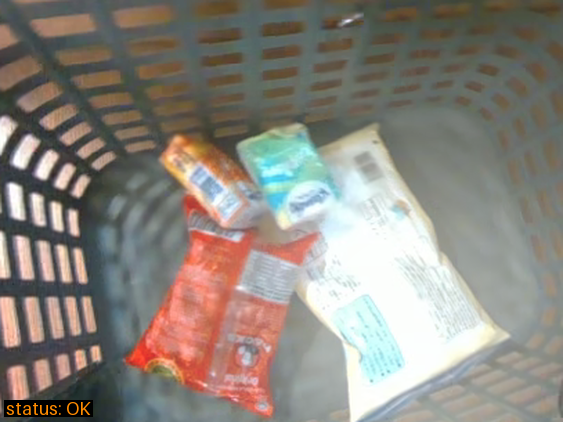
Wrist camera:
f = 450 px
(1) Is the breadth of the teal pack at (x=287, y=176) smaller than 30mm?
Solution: no
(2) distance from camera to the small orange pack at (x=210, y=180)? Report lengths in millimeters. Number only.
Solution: 312
